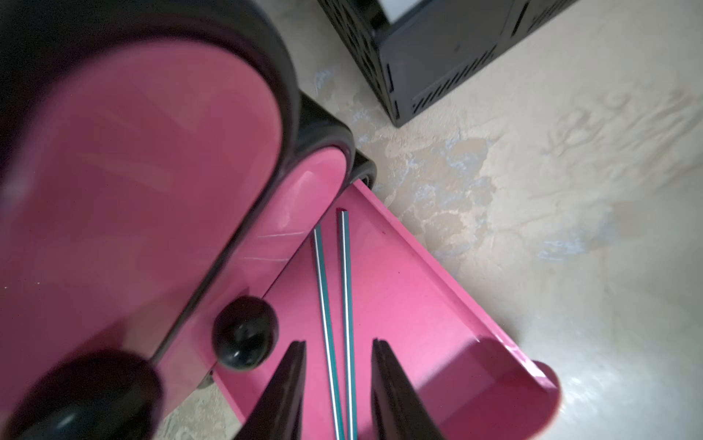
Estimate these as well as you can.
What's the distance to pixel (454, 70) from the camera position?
15.5 centimetres.
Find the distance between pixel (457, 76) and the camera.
16.2 centimetres.
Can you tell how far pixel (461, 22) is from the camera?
11.9 centimetres.
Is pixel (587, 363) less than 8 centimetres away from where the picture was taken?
No.
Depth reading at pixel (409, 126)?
18.6 centimetres.
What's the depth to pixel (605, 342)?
14.4 centimetres.
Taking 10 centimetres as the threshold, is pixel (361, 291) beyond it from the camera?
Yes.
